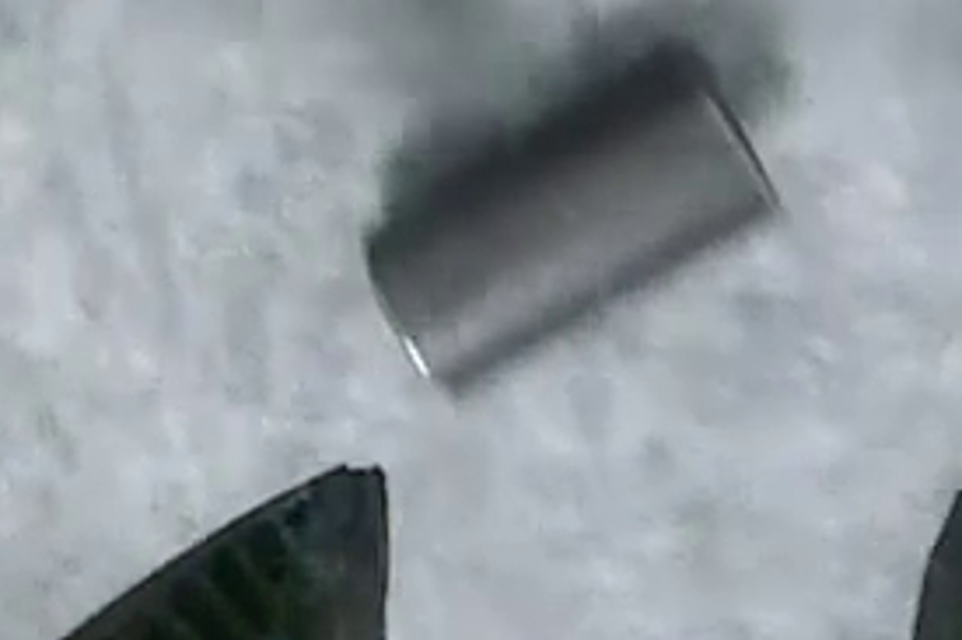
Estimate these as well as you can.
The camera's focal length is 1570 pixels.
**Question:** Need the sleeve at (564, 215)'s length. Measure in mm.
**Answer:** Roughly 35 mm.

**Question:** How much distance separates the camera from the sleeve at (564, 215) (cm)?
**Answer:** I'd estimate 13.4 cm.

